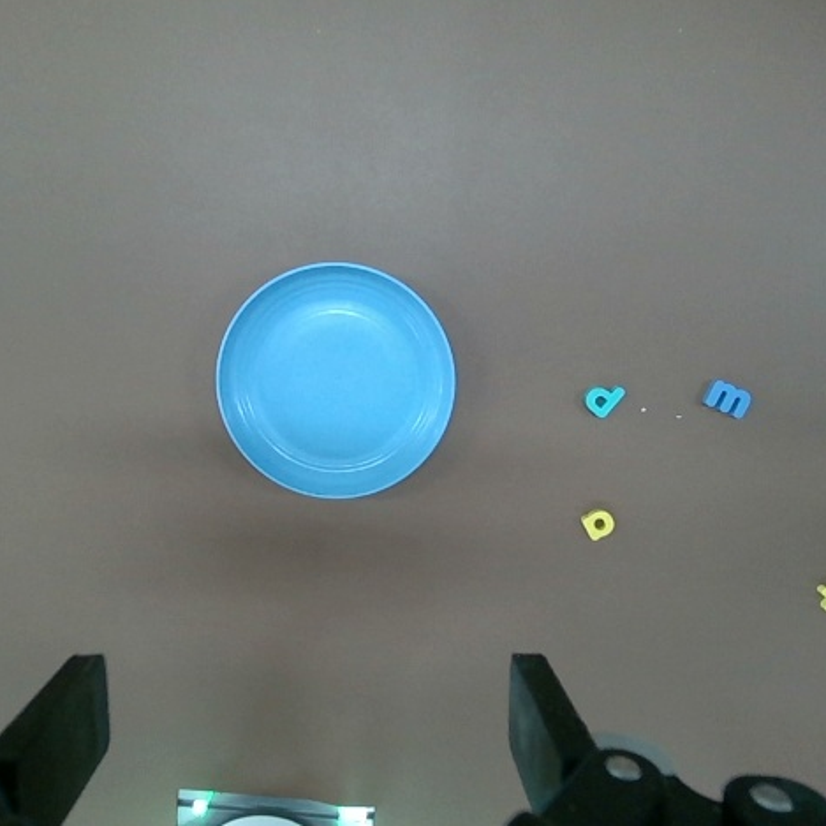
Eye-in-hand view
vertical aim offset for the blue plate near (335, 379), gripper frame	up: 5.2cm
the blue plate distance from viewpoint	58.2cm
